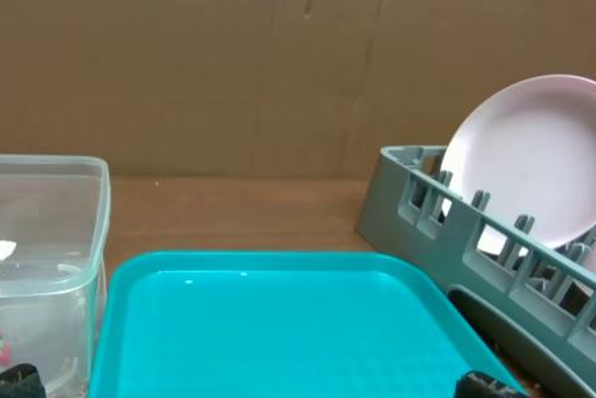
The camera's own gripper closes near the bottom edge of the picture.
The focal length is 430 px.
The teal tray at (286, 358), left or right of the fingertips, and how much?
right: 2.7 centimeters

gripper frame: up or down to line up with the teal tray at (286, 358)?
down

